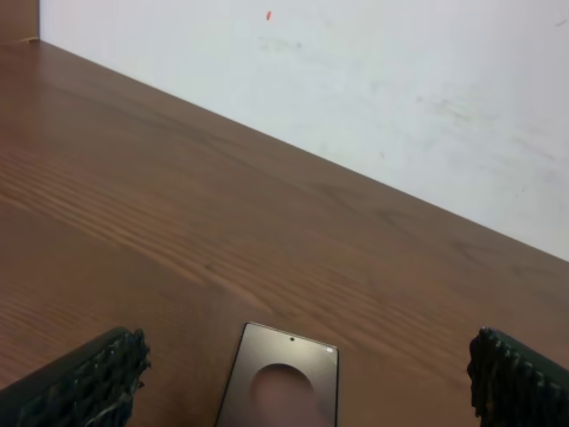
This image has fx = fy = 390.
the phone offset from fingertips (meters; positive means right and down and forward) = -0.019, 0.152, 0.111
